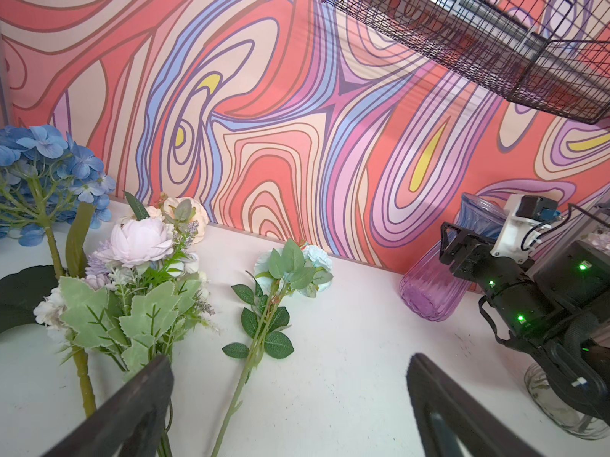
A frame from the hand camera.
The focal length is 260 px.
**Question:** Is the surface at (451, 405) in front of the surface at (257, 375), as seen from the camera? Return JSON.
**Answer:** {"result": true}

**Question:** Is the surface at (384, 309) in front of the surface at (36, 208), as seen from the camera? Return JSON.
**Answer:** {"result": false}

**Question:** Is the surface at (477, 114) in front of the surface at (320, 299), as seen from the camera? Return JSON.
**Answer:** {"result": false}

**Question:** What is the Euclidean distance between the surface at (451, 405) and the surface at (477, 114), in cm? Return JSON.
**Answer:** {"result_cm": 59.1}

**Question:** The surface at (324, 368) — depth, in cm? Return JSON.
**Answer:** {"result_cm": 34.2}

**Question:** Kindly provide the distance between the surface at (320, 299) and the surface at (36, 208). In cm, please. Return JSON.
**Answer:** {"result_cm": 41.4}

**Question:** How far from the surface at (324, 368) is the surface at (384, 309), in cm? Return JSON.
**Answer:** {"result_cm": 19.8}

